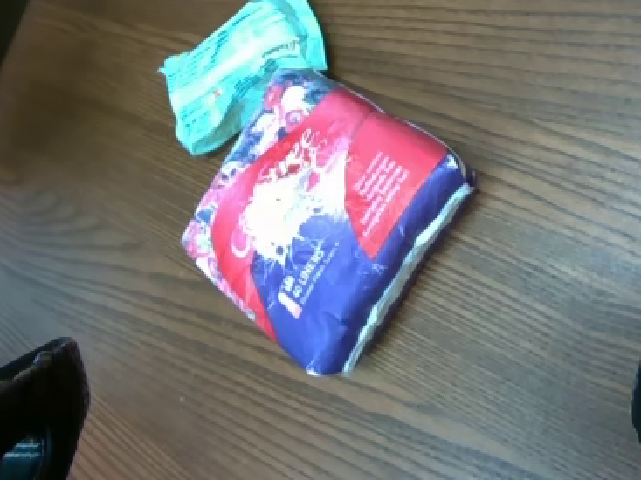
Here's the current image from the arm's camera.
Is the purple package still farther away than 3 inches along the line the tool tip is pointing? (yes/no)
yes
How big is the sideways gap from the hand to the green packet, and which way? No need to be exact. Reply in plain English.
Around 2 inches left.
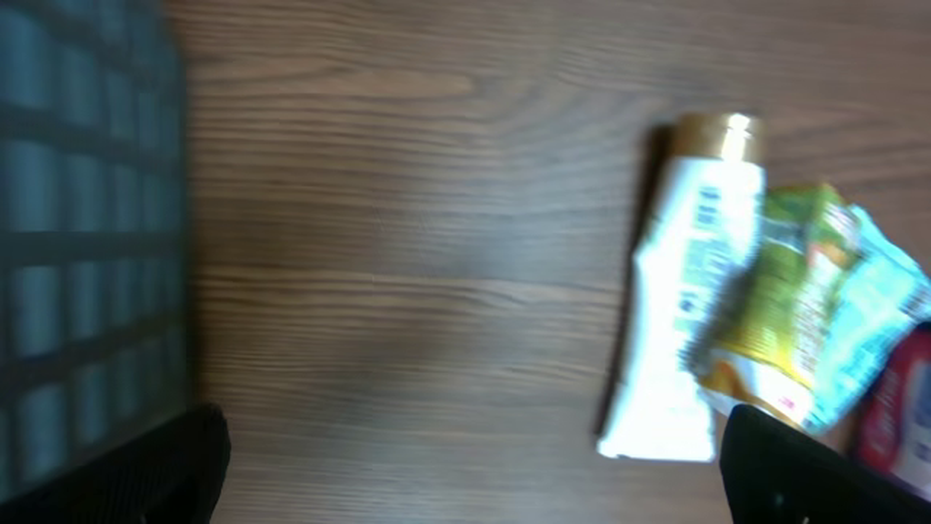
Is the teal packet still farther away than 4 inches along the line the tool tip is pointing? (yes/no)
yes
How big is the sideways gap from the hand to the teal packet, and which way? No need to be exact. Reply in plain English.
Around 10 inches right.
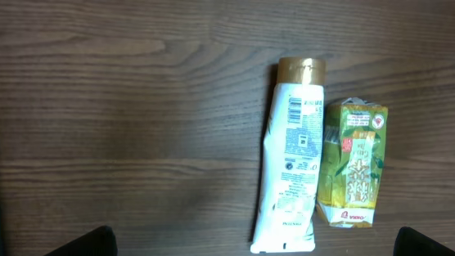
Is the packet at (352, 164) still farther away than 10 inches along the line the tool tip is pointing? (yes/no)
no
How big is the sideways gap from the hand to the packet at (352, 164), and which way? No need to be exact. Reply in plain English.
Around 4 inches right.
